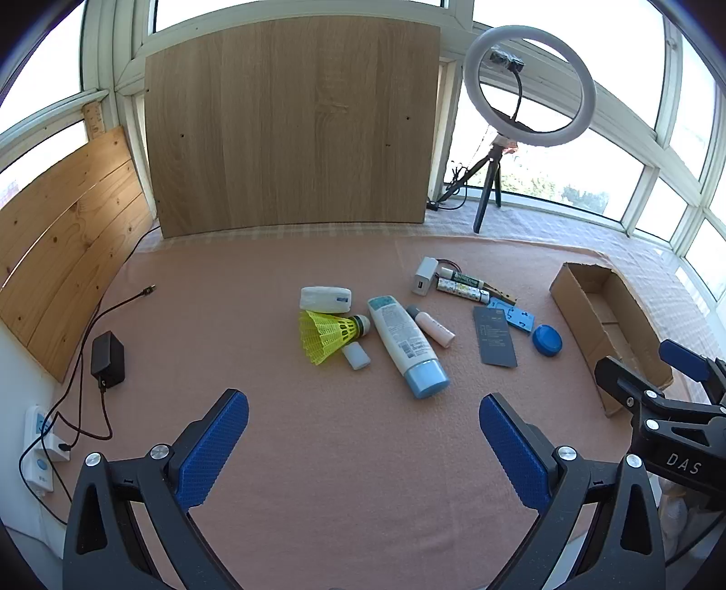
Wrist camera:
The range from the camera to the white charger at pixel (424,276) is 374 millimeters.
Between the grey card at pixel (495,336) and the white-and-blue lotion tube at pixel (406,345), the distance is 138 millimeters.
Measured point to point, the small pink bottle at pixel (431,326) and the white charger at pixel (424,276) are 75 millimeters apart.
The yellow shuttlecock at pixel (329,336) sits 291 millimeters from the camera.
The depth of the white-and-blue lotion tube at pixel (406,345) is 304 millimeters.
